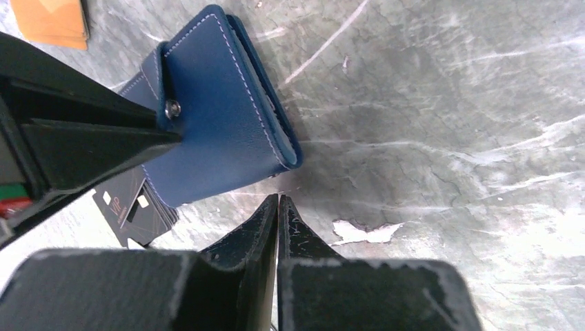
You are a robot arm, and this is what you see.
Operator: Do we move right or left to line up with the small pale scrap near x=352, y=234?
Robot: The small pale scrap near x=352, y=234? right.
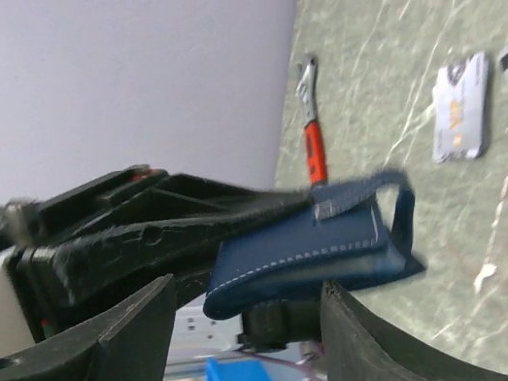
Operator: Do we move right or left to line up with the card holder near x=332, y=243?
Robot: The card holder near x=332, y=243? right.
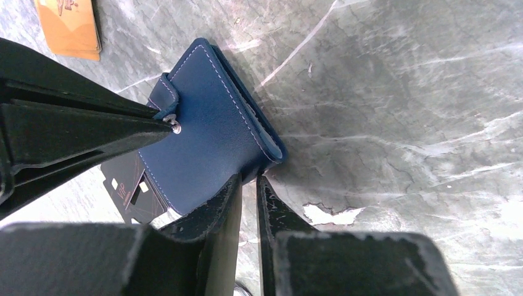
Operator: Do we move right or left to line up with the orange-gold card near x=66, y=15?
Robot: The orange-gold card near x=66, y=15? left.
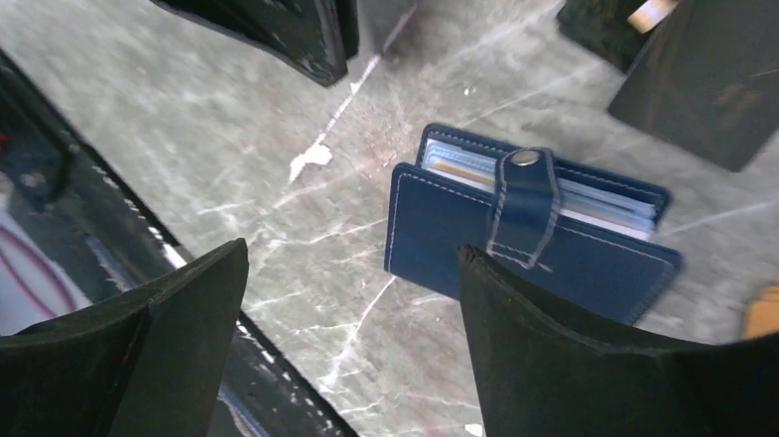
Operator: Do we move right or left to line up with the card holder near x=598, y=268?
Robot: The card holder near x=598, y=268? right.
